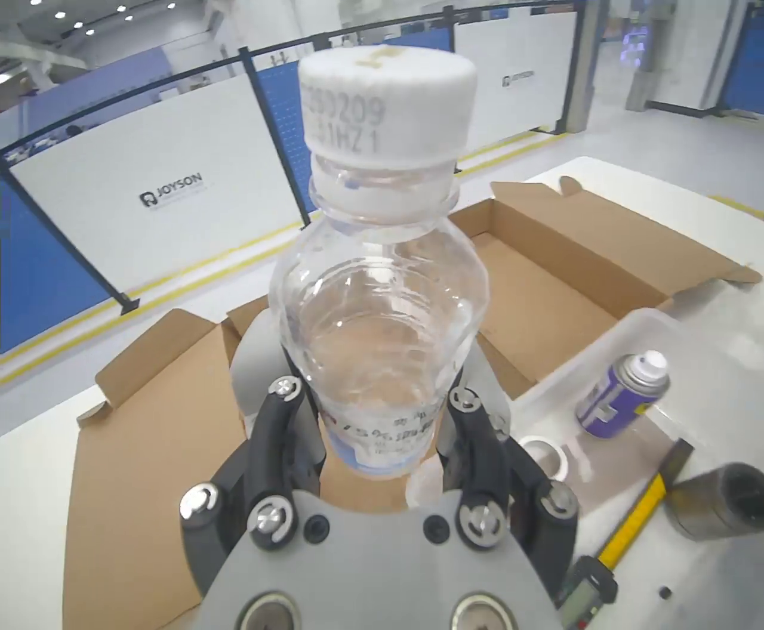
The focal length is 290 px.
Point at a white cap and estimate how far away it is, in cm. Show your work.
Position in the image: (648, 366)
Endpoints: (648, 350), (648, 382)
Size in pixels = 382 − 350 = 32 px
Real size ≈ 2.5 cm
Depth = focal length × real size ÷ size in pixels = 290 × 2.5 ÷ 32 = 22.7 cm
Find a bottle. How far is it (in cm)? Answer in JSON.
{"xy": [378, 298], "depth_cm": 7.3}
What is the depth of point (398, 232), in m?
0.068
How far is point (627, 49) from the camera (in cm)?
259.2
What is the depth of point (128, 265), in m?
1.947
